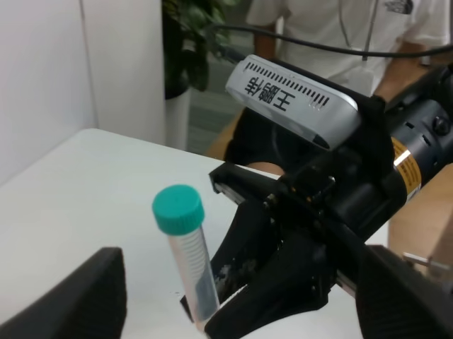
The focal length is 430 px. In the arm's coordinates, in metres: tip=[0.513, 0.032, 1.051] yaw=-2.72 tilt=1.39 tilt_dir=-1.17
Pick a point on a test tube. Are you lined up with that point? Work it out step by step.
Test tube: pixel (170, 217)
Going straight down, the gripper lands: below the image
Offset right in the image ~ -0.024 m
Offset up in the image ~ 0.034 m
Image right, in the arm's axes = (cos(yaw), sin(yaw)) = (cos(-2.72), sin(-2.72)) = (-0.912, -0.409)
Image up, in the arm's axes = (-sin(yaw), cos(yaw)) = (0.409, -0.912)
Move = offset right * image right + offset up * image up = -0.024 * (-0.912, -0.409) + 0.034 * (0.409, -0.912) = (0.036, -0.021) m
Goal = tip + move = (0.513, 0.032) + (0.036, -0.021) = (0.549, 0.011) m
Distance to move = sqrt(0.036**2 + (-0.021)**2) = 0.042 m
Lined up (within 0.02 m)? 0.042 >= 0.02, so no
